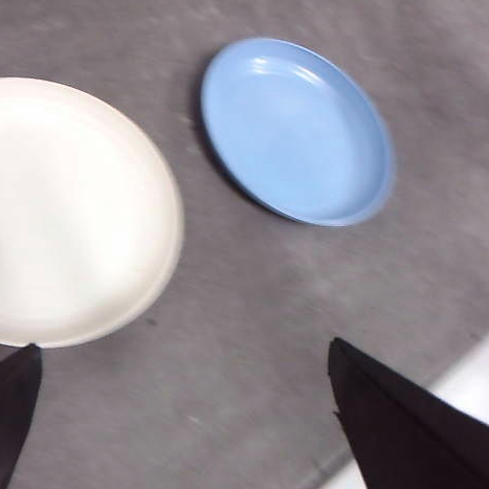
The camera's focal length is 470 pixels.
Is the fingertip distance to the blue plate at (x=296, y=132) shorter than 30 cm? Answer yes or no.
No

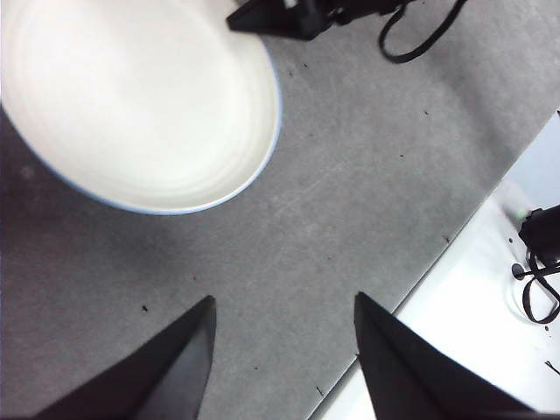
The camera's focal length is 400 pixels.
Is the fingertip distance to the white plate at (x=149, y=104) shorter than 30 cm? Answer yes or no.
Yes

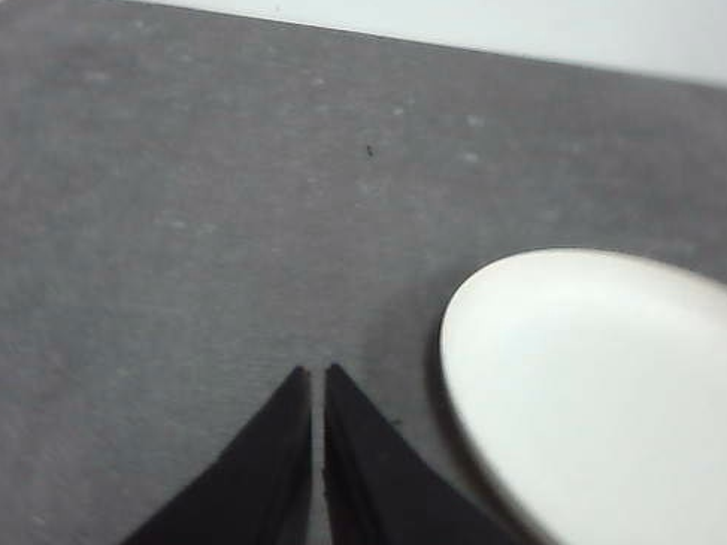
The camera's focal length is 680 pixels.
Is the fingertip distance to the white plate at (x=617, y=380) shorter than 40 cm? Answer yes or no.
Yes

